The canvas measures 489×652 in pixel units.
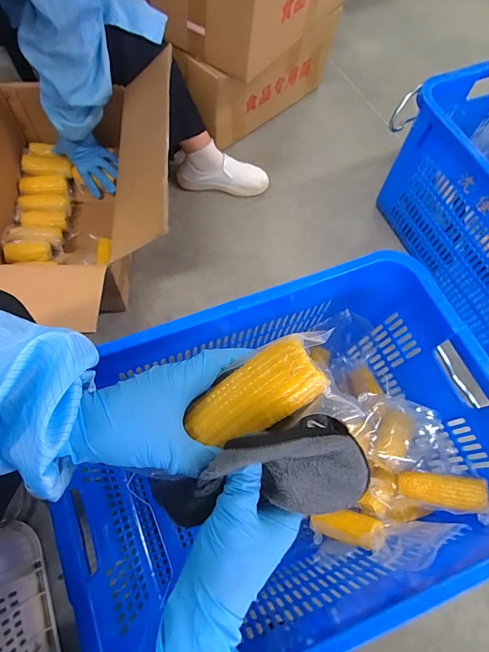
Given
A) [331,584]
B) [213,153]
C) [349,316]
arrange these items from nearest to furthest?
[331,584], [349,316], [213,153]

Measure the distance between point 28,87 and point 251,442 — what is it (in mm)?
976

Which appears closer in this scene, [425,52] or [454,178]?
[454,178]

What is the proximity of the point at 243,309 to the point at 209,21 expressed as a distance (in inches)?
28.25

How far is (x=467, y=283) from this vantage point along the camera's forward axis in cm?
89.1

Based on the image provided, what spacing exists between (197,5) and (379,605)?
112.6 cm

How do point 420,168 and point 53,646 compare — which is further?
point 420,168

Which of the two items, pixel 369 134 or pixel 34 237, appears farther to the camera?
pixel 369 134

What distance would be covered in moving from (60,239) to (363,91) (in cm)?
108.6

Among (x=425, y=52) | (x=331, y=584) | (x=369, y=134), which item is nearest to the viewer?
(x=331, y=584)

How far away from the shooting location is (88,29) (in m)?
0.694

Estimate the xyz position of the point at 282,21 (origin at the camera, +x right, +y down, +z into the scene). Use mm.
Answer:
(70, -663, 881)

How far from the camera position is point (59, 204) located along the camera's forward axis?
88.8cm

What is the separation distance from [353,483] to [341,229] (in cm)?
85.0

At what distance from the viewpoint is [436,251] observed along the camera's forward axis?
94.7cm

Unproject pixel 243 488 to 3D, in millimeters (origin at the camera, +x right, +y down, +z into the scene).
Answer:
(-3, 105, 237)

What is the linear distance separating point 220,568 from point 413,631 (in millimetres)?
698

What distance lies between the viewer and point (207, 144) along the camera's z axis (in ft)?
3.131

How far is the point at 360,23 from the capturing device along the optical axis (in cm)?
144.5

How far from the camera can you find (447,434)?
660mm

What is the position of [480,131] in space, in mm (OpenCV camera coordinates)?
(582, -487, 1067)

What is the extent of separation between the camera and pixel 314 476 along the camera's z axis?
25.7 centimetres

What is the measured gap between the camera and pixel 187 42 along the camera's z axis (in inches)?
35.95
